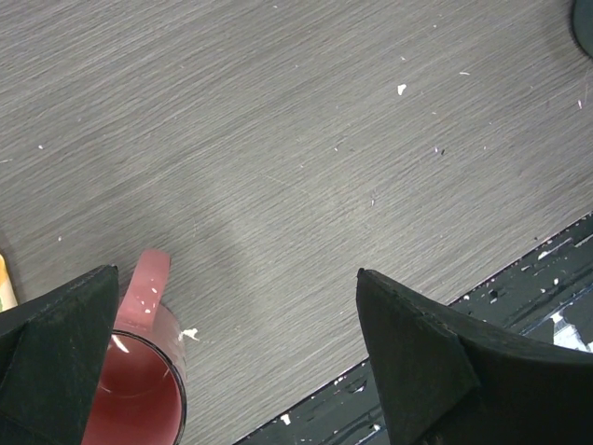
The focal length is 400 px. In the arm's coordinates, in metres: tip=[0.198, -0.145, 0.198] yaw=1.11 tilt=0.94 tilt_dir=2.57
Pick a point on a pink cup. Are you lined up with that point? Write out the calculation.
Pink cup: pixel (137, 414)
Going straight down, the gripper lands at: (206, 260)
Error right in the image ≈ -0.051 m
Error up in the image ≈ -0.109 m
Image right, in the arm's axes = (cos(yaw), sin(yaw)) = (cos(1.11), sin(1.11)) = (0.445, 0.896)
Image up, in the arm's axes = (-sin(yaw), cos(yaw)) = (-0.896, 0.445)
Move = error right × image right + error up × image up = -0.051 × (0.445, 0.896) + (-0.109) × (-0.896, 0.445) = (0.075, -0.094) m
New position = tip + move = (0.198, -0.145) + (0.075, -0.094) = (0.273, -0.239) m
Distance to move = √(0.075² + (-0.094)²) = 0.120 m
Lined up (within 0.02 m)? 0.120 ≥ 0.02, so no
